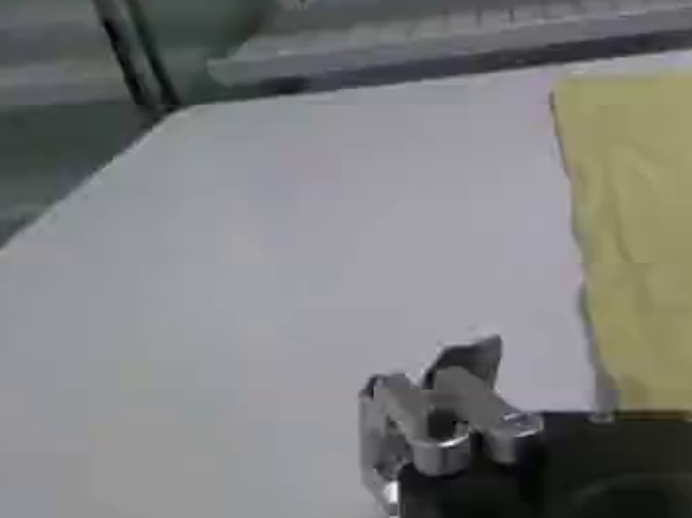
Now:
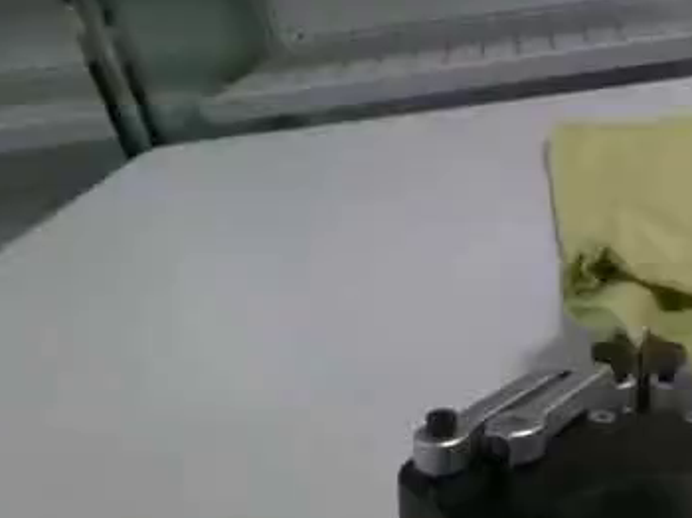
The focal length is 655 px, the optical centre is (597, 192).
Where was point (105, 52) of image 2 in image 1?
[120, 12]
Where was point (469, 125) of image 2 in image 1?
[475, 90]
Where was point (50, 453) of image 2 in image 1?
[157, 347]
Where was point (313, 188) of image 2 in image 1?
[338, 144]
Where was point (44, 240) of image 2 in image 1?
[103, 186]
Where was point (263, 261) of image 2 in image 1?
[304, 205]
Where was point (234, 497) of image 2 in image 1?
[310, 377]
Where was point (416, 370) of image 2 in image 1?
[444, 289]
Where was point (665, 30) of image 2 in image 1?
[655, 2]
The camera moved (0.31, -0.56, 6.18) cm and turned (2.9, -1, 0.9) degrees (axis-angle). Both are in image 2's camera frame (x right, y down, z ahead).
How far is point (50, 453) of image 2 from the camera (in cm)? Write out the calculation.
Match in image 1: (157, 347)
Lens distortion: small
Corrected for the turn = (157, 347) rotated by (-2.9, 1, -0.9) degrees = (170, 387)
Shift in x = 170 - 50 = 120 px
Pixels from centre = 170 - 597 = -427 px
Depth = (focal length × move right - pixels from centre × move ahead) / shift = (655 × 0.31 - (-427) × 6.18) / 120 = (203.05 - (-2638.86)) / 120 = 2841.91 / 120 = 23.7 cm
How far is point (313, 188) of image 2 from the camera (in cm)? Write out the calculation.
Match in image 1: (338, 144)
Lens distortion: small
Corrected for the turn = (338, 144) rotated by (-2.9, 1, -0.9) degrees = (351, 181)
Shift in x = 351 - 313 = 38 px
Pixels from centre = 351 - 597 = -246 px
Depth = (focal length × move right - pixels from centre × move ahead) / shift = (655 × 0.31 - (-246) × 6.18) / 38 = (203.05 - (-1520.28)) / 38 = 1723.33 / 38 = 45.4 cm
